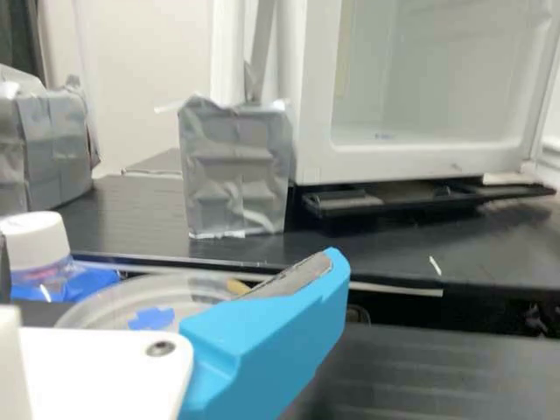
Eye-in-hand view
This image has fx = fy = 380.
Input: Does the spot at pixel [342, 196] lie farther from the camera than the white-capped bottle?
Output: Yes.
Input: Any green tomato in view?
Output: No.
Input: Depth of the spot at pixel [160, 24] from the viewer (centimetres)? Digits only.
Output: 100.6
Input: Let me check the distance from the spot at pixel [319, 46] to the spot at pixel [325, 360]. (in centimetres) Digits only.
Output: 26.1
